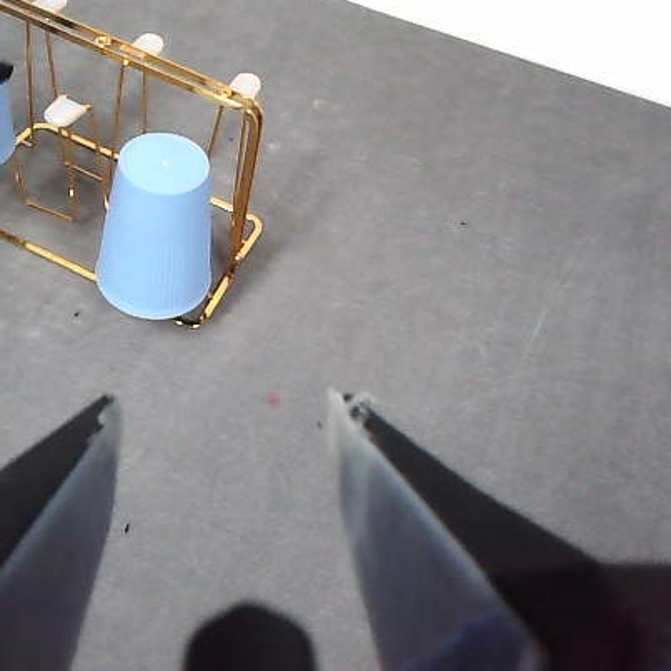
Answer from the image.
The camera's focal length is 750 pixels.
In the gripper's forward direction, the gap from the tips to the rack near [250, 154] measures 0.374 metres.
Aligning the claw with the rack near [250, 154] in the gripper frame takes 0.008 metres right and 0.036 metres down.
